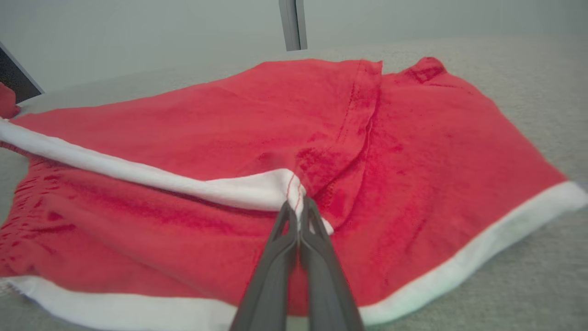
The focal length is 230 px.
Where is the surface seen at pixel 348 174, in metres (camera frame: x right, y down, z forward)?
(0.027, -0.005, 0.113)

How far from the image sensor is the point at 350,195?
4.15 inches

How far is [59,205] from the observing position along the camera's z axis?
120 millimetres

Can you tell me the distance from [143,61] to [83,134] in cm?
70.4

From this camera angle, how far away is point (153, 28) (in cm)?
61.3

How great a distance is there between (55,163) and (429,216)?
225 millimetres

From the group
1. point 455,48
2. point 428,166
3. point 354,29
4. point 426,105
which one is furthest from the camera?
point 354,29

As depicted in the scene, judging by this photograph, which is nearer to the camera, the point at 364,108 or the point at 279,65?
the point at 364,108

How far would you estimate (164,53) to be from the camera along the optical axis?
65.9cm

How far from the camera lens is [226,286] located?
89 mm

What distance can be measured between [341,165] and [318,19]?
0.575 metres

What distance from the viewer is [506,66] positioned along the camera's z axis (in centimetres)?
20.1

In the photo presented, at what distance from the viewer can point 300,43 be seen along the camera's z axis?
59.2 centimetres

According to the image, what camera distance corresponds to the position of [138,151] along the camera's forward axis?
0.465 feet

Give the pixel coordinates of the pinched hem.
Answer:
(294, 193)

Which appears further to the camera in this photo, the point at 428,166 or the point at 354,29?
the point at 354,29

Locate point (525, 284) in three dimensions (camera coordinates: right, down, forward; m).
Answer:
(0.087, 0.038, 0.081)

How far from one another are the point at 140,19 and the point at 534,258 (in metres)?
0.872
